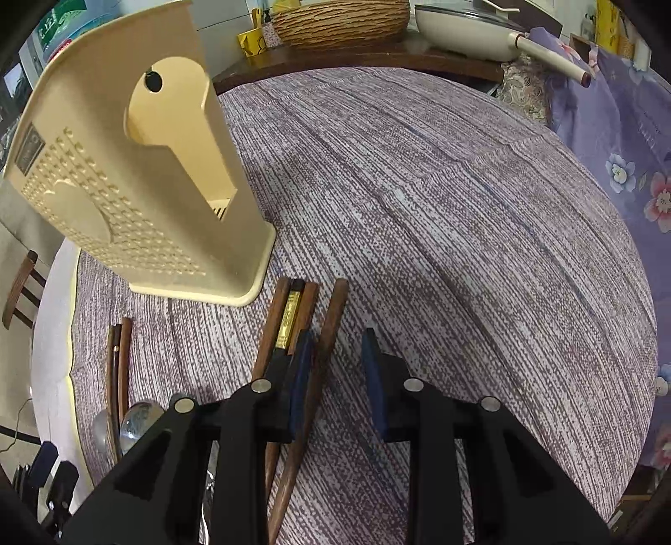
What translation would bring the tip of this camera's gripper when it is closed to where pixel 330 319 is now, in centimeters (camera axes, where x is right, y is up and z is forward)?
(-0.3, 1.2, 0.3)

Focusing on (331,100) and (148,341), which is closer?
(148,341)

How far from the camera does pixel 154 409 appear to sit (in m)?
0.115

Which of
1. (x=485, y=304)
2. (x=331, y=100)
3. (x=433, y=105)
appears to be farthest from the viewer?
(x=331, y=100)

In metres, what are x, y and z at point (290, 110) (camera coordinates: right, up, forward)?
(-0.055, 0.198, 0.270)

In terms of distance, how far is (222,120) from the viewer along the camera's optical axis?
3.84 inches

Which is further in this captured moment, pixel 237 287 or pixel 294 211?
pixel 294 211

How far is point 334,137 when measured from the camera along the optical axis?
0.222 m

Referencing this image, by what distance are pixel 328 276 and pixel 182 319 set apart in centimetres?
10.1

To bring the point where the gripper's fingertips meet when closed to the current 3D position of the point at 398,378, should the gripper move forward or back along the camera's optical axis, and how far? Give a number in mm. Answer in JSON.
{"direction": "back", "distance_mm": 49}

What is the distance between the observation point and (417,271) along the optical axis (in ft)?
0.464

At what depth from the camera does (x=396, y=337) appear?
0.125 m

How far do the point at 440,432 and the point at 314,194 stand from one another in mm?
168

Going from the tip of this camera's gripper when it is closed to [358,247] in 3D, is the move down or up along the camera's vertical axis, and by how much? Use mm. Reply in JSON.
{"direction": "up", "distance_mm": 51}

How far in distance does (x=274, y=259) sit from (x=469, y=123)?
0.244 m

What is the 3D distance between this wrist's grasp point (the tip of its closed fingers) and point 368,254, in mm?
55

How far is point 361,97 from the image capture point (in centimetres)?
26.7

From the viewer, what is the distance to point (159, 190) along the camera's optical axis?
7.2 cm

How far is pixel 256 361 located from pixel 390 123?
241mm

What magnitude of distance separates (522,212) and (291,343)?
18.4cm

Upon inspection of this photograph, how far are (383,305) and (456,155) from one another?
153 millimetres

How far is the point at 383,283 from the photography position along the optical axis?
141mm

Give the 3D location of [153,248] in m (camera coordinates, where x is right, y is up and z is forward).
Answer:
(-0.087, 0.011, 0.101)

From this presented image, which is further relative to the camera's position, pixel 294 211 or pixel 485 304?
pixel 294 211

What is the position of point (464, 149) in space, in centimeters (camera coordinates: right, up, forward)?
(11.7, 11.0, 19.3)

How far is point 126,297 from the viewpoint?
0.164 metres

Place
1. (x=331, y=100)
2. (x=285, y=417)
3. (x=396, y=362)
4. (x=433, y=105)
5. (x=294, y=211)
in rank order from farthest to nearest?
(x=331, y=100), (x=433, y=105), (x=294, y=211), (x=396, y=362), (x=285, y=417)
